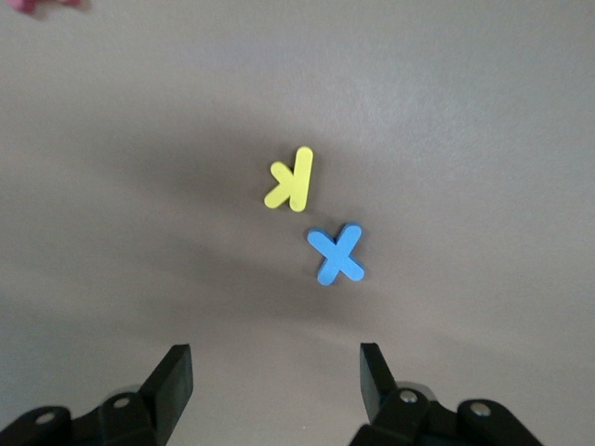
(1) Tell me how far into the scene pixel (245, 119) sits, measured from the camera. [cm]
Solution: 18.3 cm.
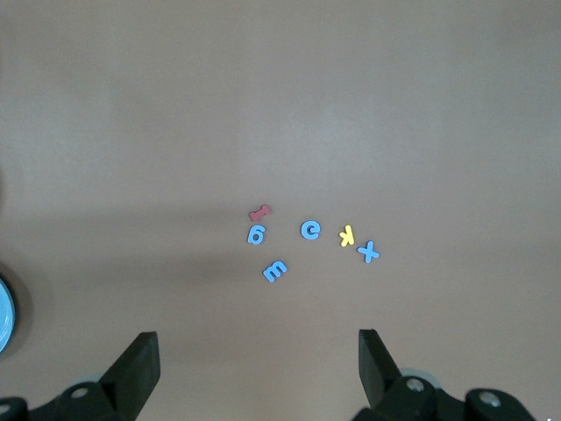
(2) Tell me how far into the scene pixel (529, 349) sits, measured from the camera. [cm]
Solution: 60.9 cm.
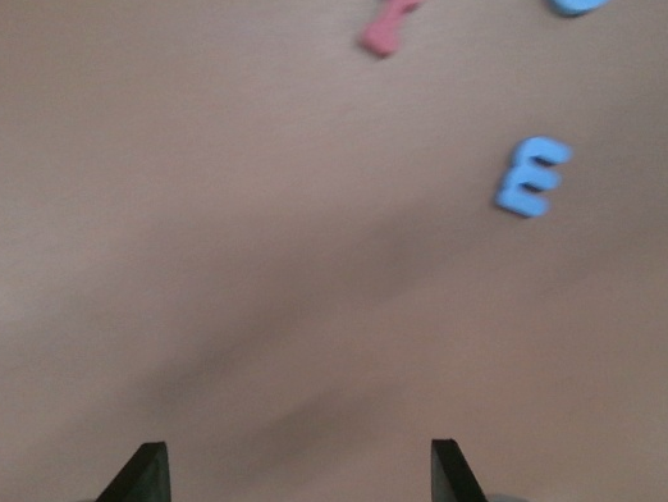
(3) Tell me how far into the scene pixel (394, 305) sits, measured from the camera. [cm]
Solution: 26.2 cm.
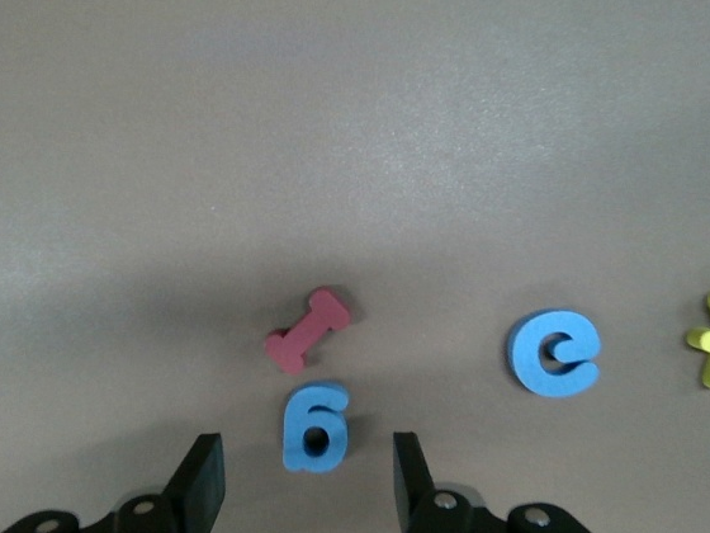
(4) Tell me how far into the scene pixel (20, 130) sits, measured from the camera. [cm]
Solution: 17.4 cm.
